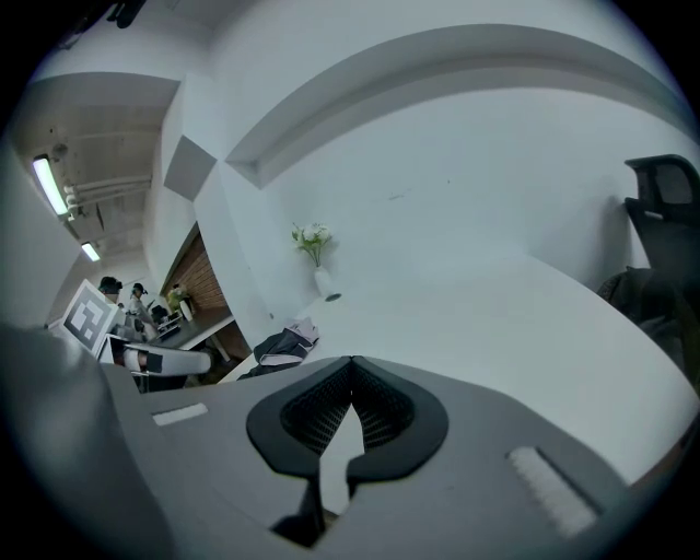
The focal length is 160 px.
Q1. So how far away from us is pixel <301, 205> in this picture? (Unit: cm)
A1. 64.3 cm.

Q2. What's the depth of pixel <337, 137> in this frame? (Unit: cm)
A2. It's about 49.4 cm away.

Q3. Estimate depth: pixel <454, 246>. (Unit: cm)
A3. Somewhere near 47.6 cm.

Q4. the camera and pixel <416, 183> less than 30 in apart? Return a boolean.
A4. true

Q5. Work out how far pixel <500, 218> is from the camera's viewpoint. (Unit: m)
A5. 0.390 m from the camera.

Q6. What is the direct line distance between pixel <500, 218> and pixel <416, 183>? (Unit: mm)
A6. Just about 287 mm.

